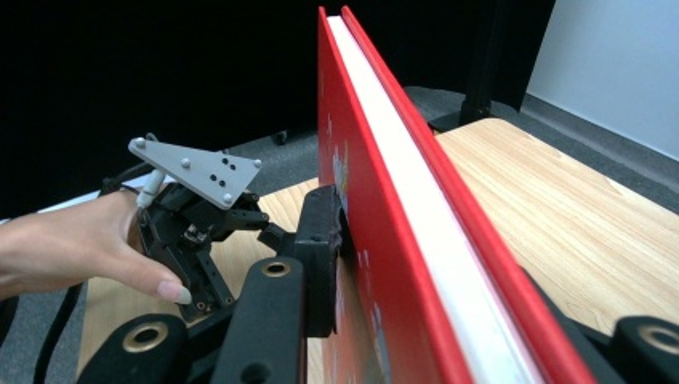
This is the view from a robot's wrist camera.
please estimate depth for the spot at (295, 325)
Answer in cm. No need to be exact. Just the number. 6
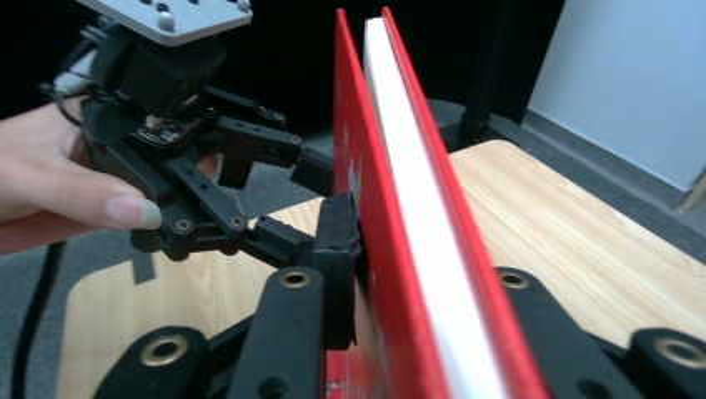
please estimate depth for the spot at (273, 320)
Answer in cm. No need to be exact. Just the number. 6
